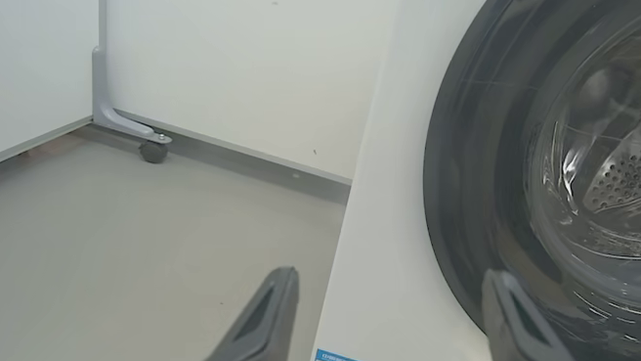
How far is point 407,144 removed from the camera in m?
0.43

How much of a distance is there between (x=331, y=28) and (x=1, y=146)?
26.05 inches

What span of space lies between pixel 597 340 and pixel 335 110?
721 mm

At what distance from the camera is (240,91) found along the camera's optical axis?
1.11 m

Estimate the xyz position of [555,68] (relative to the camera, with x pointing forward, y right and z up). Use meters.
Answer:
(0.381, 0.193, 0.092)

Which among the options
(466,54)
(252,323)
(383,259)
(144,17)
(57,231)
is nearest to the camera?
(252,323)

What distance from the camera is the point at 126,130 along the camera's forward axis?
3.946 feet

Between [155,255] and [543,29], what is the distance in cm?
73.8

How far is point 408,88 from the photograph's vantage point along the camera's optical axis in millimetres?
414

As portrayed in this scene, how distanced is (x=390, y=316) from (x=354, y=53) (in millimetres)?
624

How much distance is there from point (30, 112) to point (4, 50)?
0.14 metres

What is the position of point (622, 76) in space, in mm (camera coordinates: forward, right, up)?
(394, 263, 91)

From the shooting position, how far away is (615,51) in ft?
1.24

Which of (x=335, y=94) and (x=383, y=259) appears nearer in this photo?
(x=383, y=259)

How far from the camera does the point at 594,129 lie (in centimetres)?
42.6

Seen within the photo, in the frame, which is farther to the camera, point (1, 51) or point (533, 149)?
point (1, 51)

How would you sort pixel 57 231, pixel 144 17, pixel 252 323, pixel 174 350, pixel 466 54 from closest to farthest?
pixel 252 323 < pixel 466 54 < pixel 174 350 < pixel 57 231 < pixel 144 17

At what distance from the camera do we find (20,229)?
0.89 meters

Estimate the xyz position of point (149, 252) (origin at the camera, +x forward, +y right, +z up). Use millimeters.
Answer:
(884, -295, -129)

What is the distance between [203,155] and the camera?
127.8 cm

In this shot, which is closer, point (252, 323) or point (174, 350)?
point (252, 323)

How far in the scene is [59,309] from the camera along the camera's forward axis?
2.413ft

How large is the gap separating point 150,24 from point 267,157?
0.37 meters
